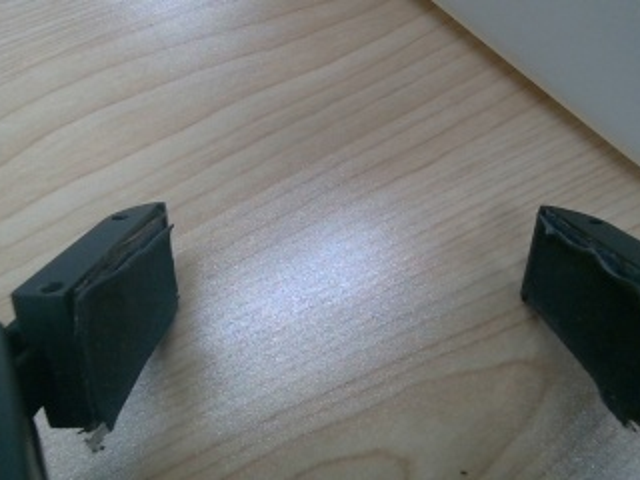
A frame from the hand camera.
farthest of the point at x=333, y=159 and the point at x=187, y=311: The point at x=333, y=159.
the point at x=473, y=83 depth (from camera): 16.4 centimeters.
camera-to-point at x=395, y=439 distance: 11.5 centimeters.
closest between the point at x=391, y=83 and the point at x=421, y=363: The point at x=421, y=363.
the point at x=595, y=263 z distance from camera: 8.2 centimeters.
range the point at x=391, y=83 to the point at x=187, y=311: 11.0 centimeters.
